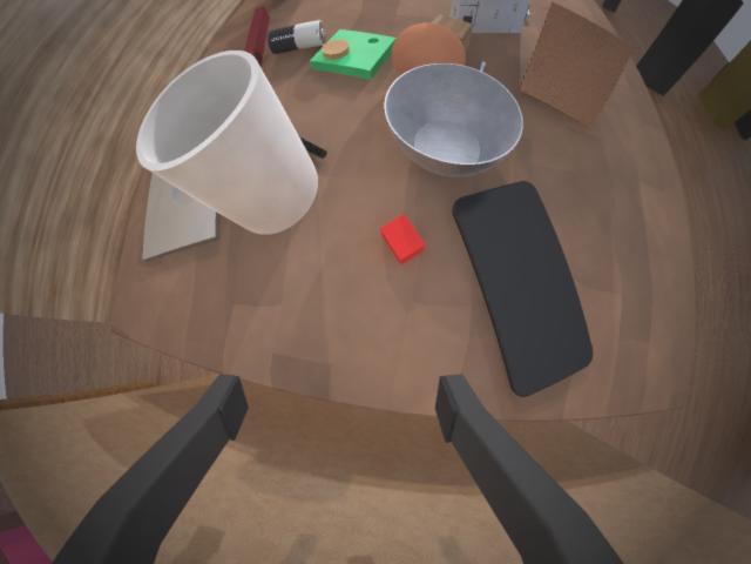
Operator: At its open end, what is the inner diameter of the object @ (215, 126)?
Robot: 8 centimeters.
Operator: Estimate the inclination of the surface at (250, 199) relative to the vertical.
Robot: 1 degree.
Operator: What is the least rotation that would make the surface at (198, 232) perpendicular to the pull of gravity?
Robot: 0 degrees.
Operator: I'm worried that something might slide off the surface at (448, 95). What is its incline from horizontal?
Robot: 65 degrees.
